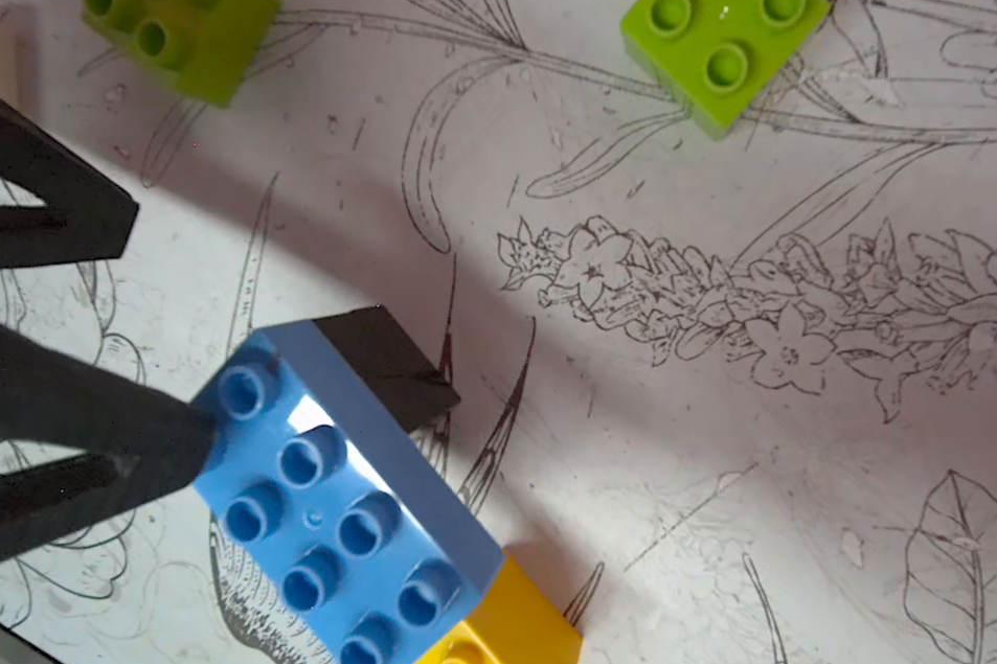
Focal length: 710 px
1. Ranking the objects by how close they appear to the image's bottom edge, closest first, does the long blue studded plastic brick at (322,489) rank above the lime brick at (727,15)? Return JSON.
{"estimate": "yes"}
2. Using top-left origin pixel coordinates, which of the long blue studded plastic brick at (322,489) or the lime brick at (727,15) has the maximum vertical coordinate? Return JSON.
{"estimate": "the long blue studded plastic brick"}
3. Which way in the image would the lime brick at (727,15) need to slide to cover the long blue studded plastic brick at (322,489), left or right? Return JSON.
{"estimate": "left"}
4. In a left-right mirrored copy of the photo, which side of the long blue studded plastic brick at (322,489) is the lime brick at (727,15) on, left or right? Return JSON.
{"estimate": "left"}
